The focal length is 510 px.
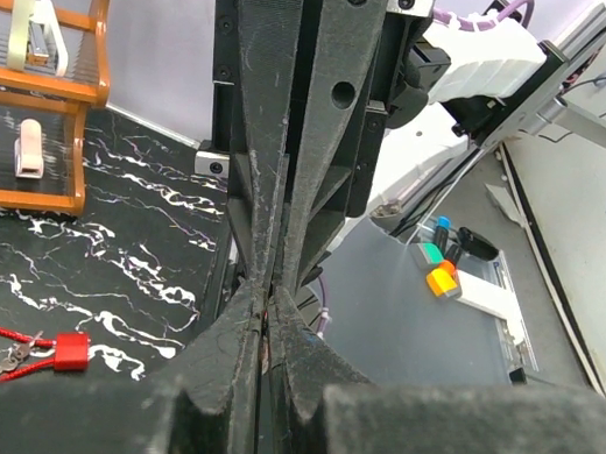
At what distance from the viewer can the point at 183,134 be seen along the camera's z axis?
32.96 inches

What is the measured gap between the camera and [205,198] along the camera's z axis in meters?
0.734

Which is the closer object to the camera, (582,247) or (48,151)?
(48,151)

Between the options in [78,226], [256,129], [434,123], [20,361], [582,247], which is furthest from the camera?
[582,247]

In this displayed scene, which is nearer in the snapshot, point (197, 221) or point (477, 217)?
point (197, 221)

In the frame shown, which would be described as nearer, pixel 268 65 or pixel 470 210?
pixel 268 65

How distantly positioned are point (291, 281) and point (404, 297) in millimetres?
700

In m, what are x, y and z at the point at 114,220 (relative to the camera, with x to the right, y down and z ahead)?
(-0.239, -0.008, 0.624)

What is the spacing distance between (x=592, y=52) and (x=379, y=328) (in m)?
0.476

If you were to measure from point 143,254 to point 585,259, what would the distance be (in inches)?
104.03

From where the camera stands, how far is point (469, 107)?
0.518 meters

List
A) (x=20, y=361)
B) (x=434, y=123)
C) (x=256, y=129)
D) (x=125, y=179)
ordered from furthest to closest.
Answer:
(x=125, y=179) > (x=434, y=123) > (x=20, y=361) > (x=256, y=129)

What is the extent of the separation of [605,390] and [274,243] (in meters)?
2.627

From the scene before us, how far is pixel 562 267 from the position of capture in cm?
278.8

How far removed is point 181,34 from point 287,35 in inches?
23.88

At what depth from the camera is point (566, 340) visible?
249.3 centimetres

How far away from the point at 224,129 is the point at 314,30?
6.3 centimetres

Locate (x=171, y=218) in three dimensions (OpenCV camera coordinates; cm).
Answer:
(-17.9, -1.2, 67.8)

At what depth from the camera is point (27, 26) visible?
487mm

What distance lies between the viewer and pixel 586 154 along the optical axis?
2.972 m

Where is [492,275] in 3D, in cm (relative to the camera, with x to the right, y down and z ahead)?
(36.5, 9.4, 99.8)

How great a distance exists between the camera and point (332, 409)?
38mm

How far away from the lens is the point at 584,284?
8.595 feet
